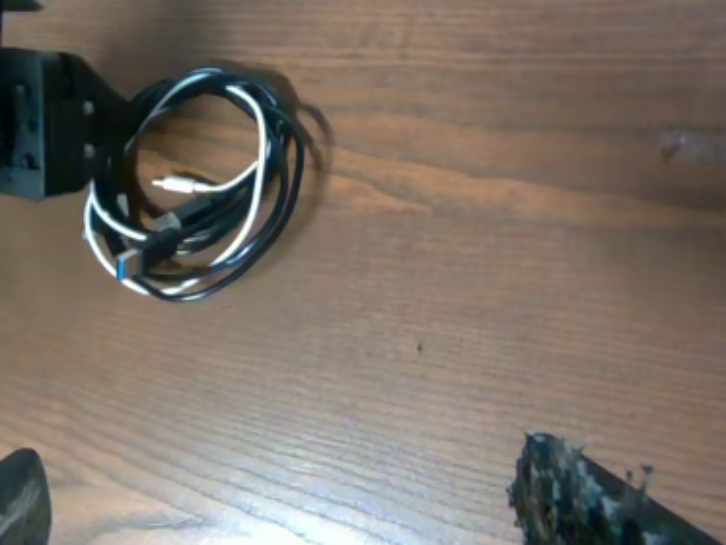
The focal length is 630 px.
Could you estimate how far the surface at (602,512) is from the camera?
roughly 7.7 cm
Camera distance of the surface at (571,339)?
roughly 30.8 cm
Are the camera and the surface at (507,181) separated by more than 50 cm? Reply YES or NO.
NO
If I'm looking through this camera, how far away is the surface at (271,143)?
roughly 34.1 cm
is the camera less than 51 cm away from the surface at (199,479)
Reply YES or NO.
YES
